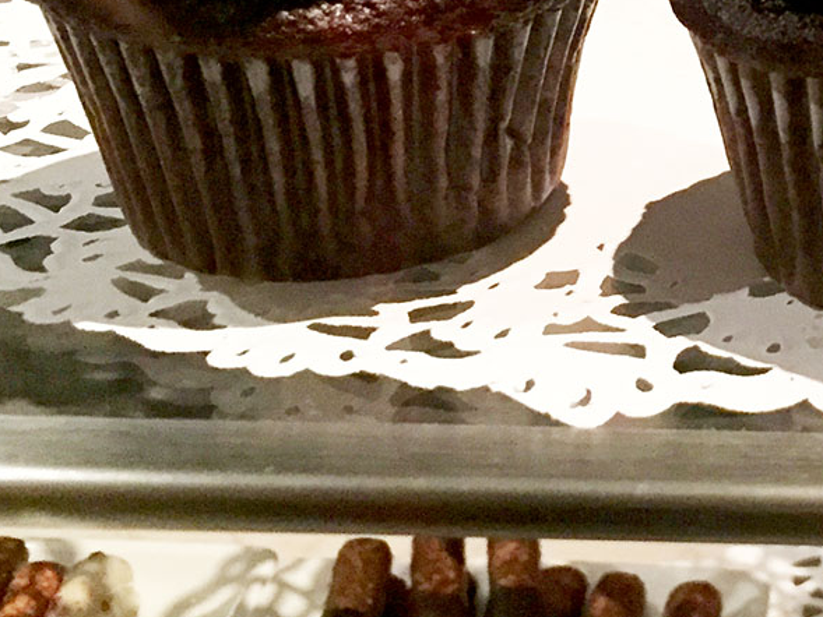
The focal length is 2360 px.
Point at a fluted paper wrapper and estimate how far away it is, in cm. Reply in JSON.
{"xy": [331, 144], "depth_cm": 32.0}
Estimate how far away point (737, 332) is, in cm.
29.4
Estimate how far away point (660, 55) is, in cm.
38.5
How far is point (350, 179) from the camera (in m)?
0.32
